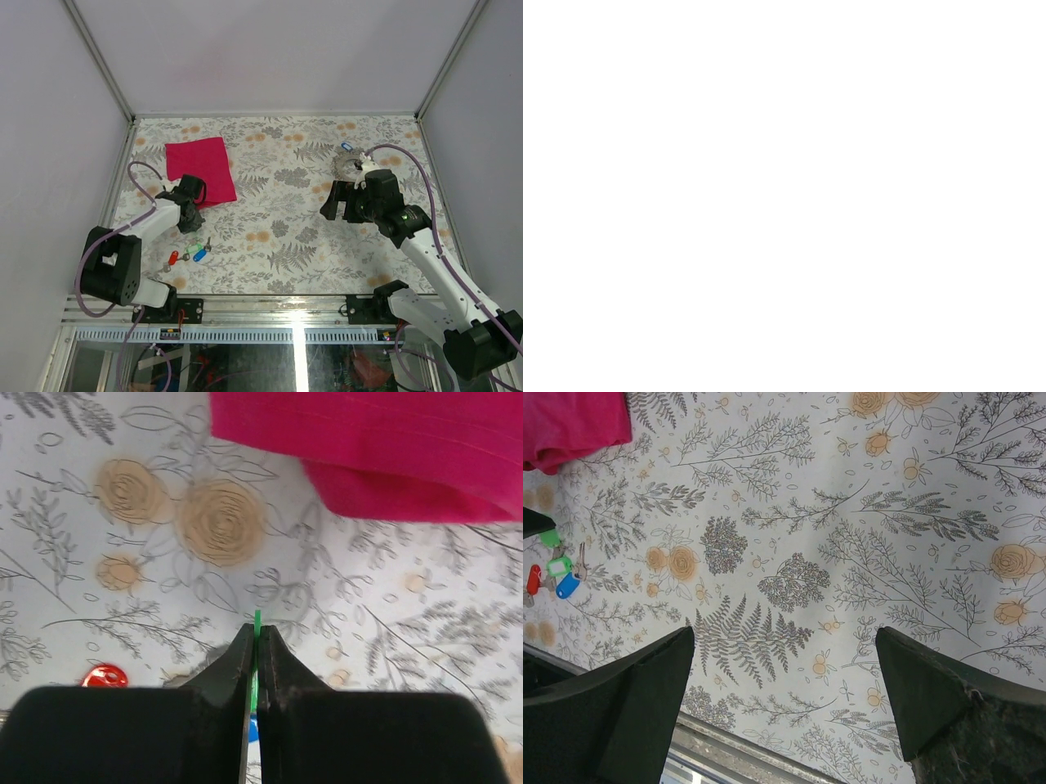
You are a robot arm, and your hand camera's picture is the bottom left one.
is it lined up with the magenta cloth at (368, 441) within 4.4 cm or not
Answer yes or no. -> no
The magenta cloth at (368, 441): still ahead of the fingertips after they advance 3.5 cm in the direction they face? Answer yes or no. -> no
